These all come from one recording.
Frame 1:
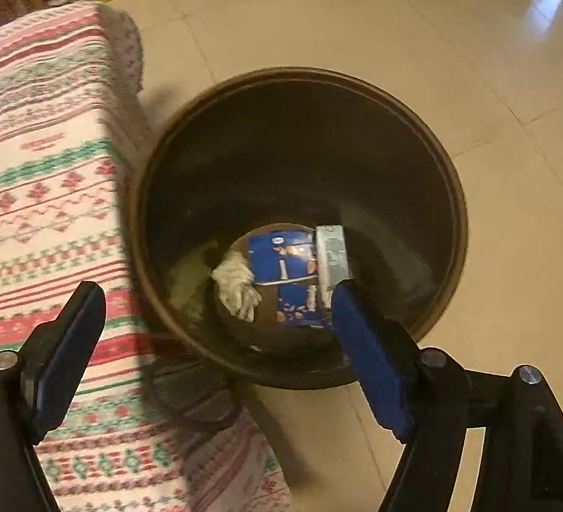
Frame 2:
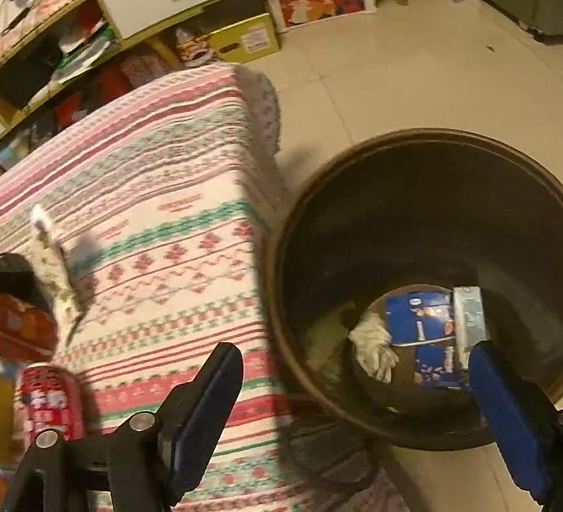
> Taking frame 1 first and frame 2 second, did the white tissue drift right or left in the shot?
right
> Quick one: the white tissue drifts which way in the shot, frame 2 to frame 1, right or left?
left
